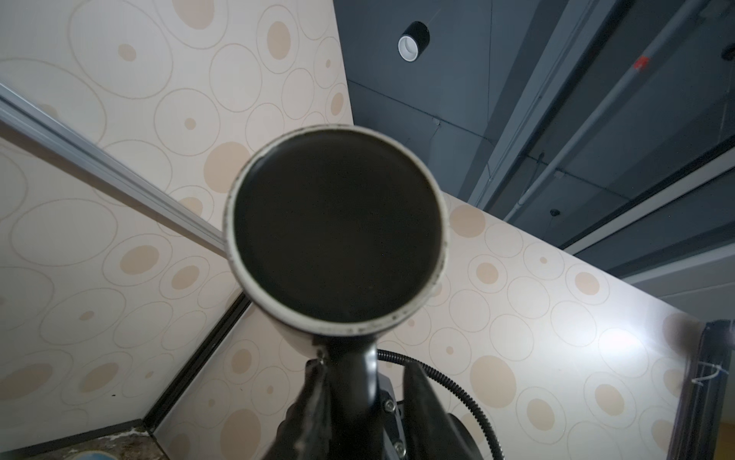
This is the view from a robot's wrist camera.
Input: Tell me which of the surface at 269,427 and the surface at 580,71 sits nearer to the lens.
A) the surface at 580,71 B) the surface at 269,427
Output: B
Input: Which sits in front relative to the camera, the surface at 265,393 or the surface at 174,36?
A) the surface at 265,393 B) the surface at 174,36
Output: B
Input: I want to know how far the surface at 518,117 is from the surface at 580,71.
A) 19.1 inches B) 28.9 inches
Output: A
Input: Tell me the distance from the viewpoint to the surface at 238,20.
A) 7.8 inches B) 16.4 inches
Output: B
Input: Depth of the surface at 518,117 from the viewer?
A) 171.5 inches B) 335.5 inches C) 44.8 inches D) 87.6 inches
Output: D
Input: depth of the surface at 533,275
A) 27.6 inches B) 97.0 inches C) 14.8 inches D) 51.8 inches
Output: A
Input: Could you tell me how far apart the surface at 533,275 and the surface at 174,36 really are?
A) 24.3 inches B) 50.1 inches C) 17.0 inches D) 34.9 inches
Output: D
